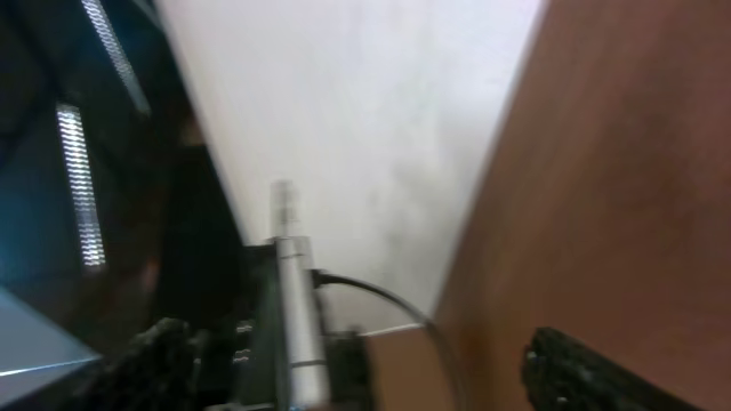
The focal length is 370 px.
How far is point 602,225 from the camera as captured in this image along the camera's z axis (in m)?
0.353

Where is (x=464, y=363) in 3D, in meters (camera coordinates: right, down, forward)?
(0.208, 0.325, 0.752)

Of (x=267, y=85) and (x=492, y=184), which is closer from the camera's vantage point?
(x=267, y=85)

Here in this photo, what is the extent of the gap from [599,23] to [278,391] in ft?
1.279

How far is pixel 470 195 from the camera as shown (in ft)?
2.051

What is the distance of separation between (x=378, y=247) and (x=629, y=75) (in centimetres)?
47.2

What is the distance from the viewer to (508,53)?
0.438 m

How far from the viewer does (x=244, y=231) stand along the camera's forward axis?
602mm

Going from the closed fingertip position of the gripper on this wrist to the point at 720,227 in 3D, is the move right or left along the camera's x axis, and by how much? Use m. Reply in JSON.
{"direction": "right", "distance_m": 0.244}

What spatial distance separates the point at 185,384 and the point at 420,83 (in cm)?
42.3

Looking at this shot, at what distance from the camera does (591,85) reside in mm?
349

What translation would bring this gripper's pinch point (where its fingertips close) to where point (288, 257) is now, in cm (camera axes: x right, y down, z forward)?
(-3.7, -0.8, 9.0)

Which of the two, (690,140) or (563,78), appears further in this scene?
(563,78)

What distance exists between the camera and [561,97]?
38.9 cm

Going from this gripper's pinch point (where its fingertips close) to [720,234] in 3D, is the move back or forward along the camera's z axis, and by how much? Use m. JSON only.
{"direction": "forward", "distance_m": 0.156}

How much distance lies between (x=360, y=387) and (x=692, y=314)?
0.259m

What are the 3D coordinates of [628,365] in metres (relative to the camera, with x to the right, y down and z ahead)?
(0.247, 0.150, 0.340)

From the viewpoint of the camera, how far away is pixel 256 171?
51.3 cm

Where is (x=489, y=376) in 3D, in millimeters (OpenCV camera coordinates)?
(221, 299, 640)

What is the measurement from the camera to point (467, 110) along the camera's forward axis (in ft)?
1.609

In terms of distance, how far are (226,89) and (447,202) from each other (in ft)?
1.264

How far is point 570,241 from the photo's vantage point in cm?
40.2

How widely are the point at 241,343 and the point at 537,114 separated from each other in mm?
403

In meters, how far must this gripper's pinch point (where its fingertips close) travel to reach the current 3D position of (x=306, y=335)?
0.090

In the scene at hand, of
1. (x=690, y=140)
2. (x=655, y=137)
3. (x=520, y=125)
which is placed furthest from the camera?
(x=520, y=125)

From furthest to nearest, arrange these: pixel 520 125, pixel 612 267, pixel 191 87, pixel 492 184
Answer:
pixel 492 184, pixel 520 125, pixel 191 87, pixel 612 267

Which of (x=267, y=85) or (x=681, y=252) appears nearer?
(x=681, y=252)
